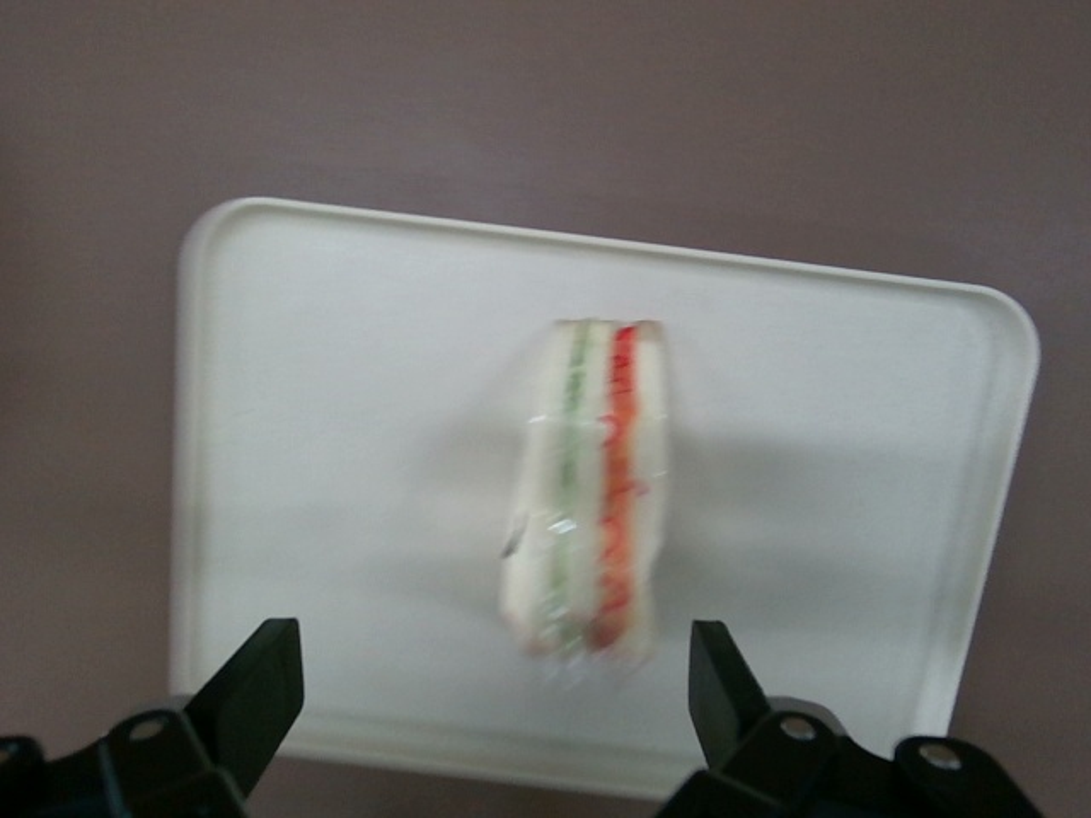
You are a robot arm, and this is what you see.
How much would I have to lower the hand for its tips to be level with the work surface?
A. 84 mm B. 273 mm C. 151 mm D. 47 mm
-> C. 151 mm
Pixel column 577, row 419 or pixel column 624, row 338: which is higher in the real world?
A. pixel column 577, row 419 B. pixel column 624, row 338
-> A. pixel column 577, row 419
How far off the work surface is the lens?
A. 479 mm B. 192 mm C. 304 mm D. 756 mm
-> C. 304 mm
